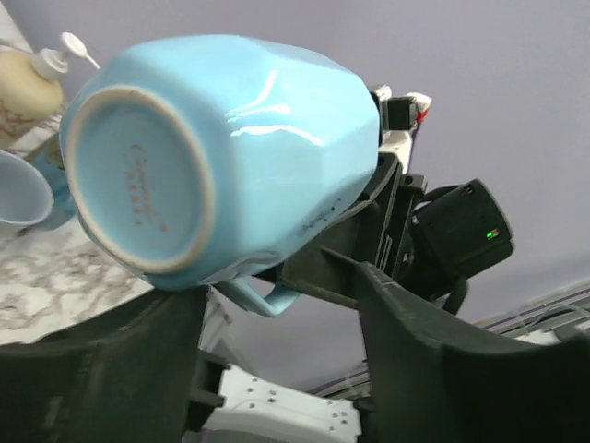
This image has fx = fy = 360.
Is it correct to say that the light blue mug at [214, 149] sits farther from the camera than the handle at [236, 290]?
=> no
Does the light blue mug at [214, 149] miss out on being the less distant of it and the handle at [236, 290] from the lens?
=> no
